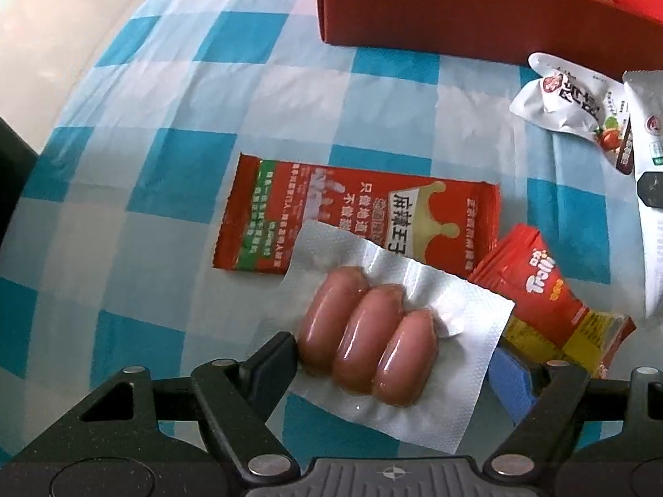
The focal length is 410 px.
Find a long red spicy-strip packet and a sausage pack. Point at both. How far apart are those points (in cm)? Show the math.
Long red spicy-strip packet: pixel (340, 212), depth ≈ 19.6 cm
Sausage pack: pixel (389, 345), depth ≈ 14.1 cm
Offset in the image plane ≈ 5.6 cm
Depth offset = 19.6 - 14.1 = 5.5 cm
Straight-line distance = √(offset in the image plane² + depth offset²) = √(5.6² + 5.5²) = 7.8 cm
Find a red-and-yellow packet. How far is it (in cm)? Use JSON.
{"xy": [549, 312], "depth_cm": 16.6}
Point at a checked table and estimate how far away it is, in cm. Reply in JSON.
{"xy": [135, 185], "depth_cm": 20.2}
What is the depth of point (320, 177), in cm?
20.1
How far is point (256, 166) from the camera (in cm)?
20.2
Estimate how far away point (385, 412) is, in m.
0.141
